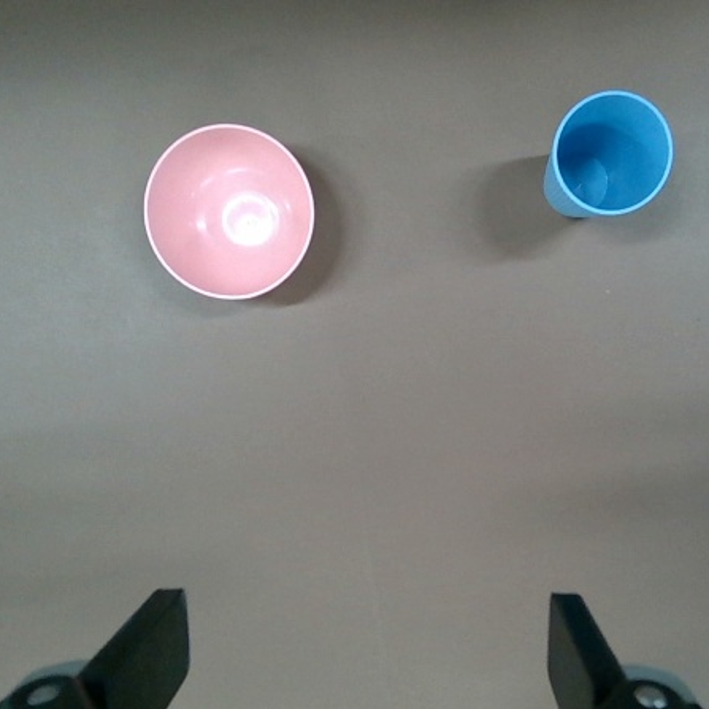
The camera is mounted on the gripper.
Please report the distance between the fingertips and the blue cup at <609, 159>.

about 449 millimetres

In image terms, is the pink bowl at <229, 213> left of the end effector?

yes

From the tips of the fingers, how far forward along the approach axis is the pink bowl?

about 382 millimetres

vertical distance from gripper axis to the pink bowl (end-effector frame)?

162 millimetres up

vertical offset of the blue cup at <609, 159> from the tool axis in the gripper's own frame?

203 millimetres up

